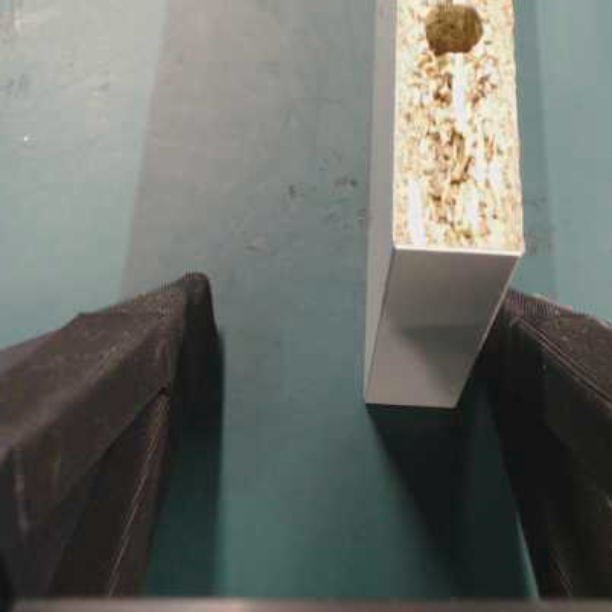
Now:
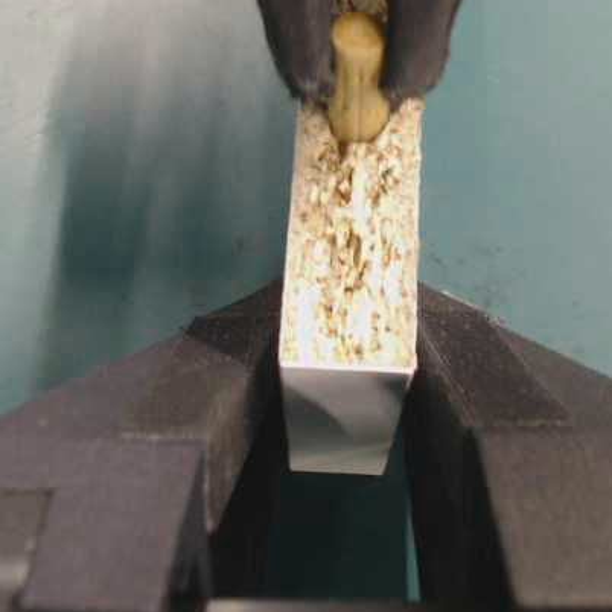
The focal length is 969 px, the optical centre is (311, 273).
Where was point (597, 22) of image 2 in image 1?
out of view
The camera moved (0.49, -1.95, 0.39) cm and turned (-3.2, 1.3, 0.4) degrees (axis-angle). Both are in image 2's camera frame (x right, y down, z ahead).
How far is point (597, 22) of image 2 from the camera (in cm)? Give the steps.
Same point in image 1: out of view, so can't triangulate
Estimated depth ≈ 19.4 cm
